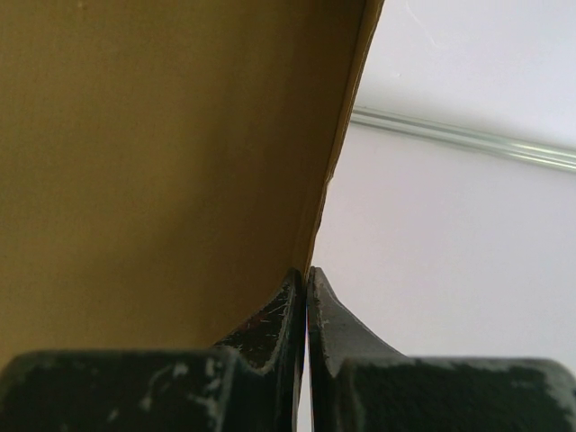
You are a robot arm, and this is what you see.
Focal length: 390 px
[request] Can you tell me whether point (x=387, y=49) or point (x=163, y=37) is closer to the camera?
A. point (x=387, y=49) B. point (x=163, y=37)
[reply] B.
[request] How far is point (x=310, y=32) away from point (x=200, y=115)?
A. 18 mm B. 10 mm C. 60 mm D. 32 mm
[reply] C.
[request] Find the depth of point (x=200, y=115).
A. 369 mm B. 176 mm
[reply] B.
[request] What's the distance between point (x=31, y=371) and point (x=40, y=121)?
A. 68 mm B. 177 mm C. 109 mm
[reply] B.
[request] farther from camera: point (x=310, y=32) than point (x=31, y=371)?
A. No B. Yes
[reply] B.
